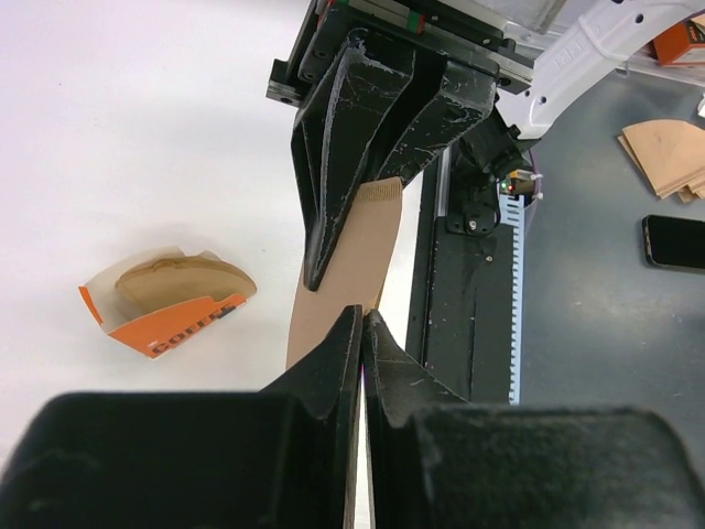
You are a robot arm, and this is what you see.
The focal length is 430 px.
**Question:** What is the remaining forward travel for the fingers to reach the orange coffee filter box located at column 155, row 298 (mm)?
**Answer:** ~176 mm

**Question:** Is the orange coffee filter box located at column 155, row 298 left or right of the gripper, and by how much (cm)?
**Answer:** Left 21 cm

